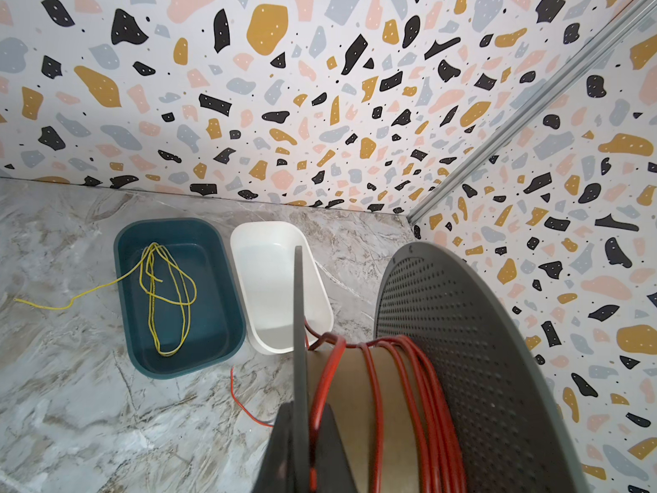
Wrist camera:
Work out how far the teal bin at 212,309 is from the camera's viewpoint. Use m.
about 0.491 m
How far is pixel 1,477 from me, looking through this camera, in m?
about 0.285 m
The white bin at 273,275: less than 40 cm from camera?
no
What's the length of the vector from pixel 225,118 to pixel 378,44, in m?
about 0.281 m
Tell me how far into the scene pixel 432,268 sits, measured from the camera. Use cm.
about 13.4 cm
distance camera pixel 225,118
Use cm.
about 50.1 cm
